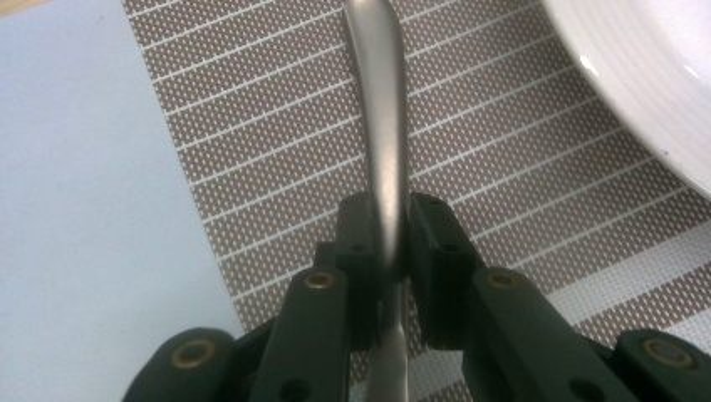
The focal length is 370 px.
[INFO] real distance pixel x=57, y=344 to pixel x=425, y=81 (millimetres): 140
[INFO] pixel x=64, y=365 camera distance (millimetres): 108
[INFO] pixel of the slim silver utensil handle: x=381, y=101
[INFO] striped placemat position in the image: x=277, y=141
